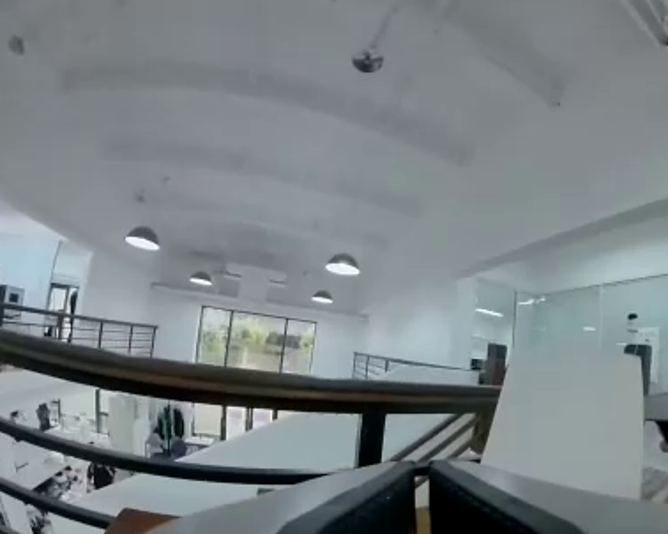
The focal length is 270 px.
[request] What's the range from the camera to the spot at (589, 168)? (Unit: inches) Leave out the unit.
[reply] 61.1
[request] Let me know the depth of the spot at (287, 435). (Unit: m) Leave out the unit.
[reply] 1.850
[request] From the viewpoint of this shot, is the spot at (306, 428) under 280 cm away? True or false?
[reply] True
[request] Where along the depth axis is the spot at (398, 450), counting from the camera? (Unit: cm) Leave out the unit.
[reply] 197.1
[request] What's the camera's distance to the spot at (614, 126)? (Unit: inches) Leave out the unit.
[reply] 53.4
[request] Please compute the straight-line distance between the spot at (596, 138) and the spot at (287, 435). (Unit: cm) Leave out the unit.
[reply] 351.4
